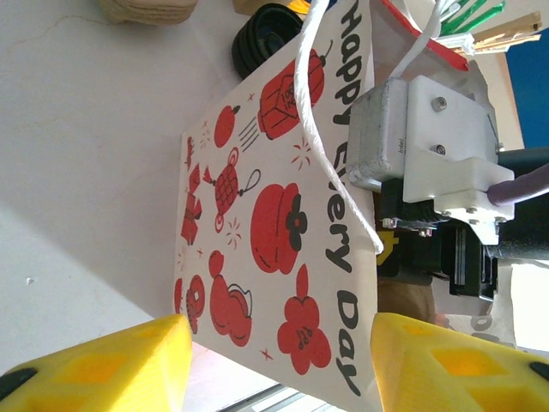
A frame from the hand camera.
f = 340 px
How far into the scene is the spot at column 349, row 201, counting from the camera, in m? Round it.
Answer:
0.14
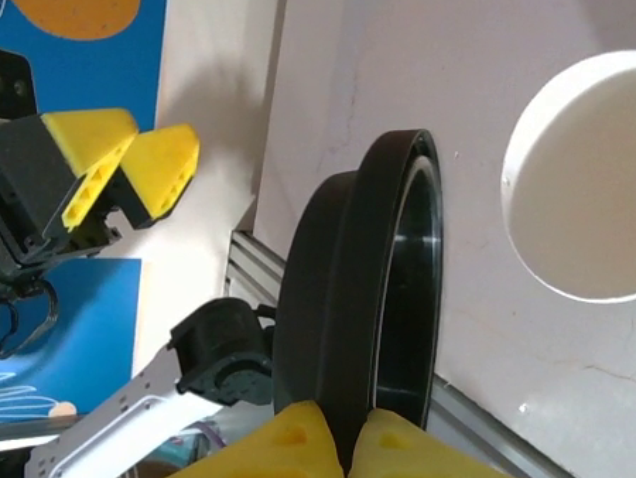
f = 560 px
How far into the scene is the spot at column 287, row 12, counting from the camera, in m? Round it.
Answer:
0.68
